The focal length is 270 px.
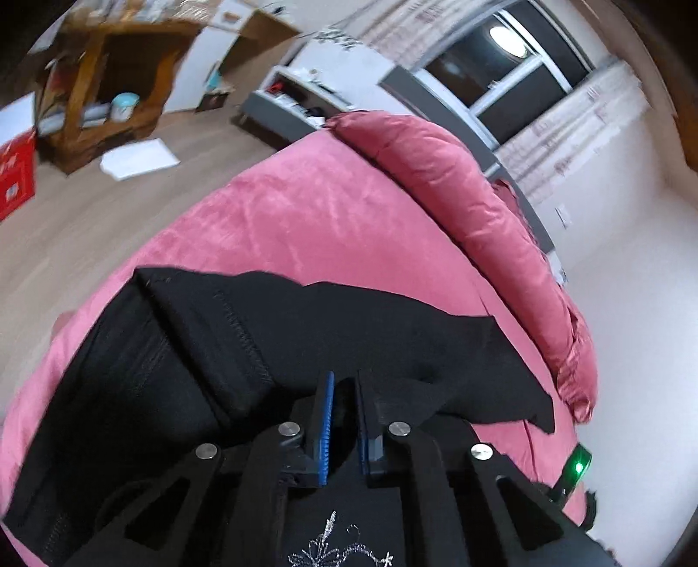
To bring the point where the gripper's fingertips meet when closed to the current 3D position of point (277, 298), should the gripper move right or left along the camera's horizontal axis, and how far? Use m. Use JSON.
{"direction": "left", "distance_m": 0.044}

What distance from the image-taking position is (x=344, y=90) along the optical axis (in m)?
1.320

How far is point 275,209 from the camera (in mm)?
291

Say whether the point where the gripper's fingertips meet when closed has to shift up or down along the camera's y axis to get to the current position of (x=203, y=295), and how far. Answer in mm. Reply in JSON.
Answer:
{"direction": "up", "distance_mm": 40}

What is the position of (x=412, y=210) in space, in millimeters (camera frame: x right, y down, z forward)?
(164, -220, 587)

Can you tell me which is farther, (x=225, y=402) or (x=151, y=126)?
(x=151, y=126)

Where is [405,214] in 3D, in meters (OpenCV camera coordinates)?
(0.133, -0.190, 0.536)

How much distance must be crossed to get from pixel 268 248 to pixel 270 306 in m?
0.098

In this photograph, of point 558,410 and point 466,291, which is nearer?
point 466,291

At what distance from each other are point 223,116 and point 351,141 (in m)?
1.296

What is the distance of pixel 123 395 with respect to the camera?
0.100 metres

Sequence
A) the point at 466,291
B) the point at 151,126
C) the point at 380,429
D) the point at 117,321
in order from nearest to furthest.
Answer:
the point at 380,429 → the point at 117,321 → the point at 466,291 → the point at 151,126

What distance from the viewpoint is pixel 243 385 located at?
140mm

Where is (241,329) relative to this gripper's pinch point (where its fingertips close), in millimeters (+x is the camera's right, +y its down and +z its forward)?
(-60, -20, 22)

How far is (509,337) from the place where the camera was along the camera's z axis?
1.966 ft

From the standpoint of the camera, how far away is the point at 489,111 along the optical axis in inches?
54.11

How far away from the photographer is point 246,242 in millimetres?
238

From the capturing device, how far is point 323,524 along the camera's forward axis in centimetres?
12.8

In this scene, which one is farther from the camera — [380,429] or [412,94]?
[412,94]

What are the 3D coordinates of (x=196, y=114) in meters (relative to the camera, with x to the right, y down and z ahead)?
(-0.862, -1.120, 1.106)

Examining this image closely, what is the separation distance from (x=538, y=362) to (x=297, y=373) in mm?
920

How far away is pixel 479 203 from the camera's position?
611mm

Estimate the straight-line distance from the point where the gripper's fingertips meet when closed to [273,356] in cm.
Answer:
5.0

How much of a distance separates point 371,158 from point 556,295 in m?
0.792

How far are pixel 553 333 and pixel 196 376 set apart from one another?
3.485 ft

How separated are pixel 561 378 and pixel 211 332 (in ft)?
3.895

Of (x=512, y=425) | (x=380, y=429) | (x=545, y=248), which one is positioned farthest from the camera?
(x=545, y=248)
